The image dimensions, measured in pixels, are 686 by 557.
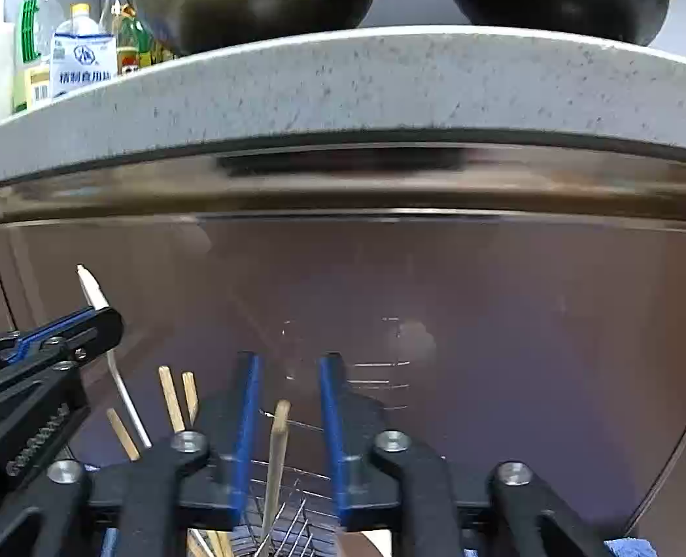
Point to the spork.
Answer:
[93, 287]

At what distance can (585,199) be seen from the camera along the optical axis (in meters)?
0.161

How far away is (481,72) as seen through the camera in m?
0.143

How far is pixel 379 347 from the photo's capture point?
0.687 feet

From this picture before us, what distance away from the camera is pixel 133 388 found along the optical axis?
0.869 feet

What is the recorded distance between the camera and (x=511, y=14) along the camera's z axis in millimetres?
353

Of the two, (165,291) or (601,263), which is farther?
(165,291)

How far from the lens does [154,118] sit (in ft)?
0.574

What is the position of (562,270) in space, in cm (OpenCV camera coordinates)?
(10.7, -0.3, 17.6)

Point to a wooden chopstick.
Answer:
(276, 462)

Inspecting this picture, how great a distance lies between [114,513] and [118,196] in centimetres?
19.0

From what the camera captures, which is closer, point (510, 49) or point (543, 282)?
point (510, 49)

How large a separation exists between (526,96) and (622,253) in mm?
92

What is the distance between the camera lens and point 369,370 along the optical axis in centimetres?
21.6

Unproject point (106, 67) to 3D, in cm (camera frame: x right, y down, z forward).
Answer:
(-34.3, -31.6, 46.4)

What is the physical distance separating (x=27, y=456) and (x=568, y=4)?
19.91 inches

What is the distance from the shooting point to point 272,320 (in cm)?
21.5

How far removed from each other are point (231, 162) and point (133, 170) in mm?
62
